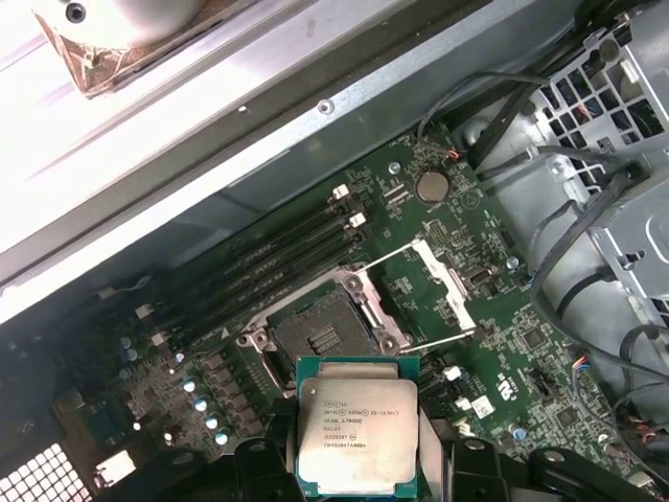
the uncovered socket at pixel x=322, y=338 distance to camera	27.9 centimeters.
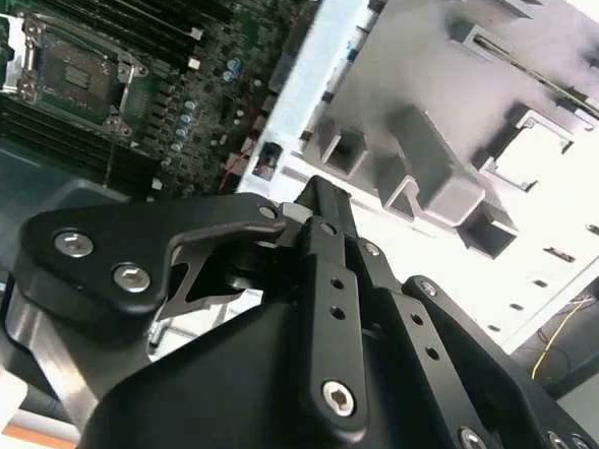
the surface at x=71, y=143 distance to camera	35.6 centimeters.
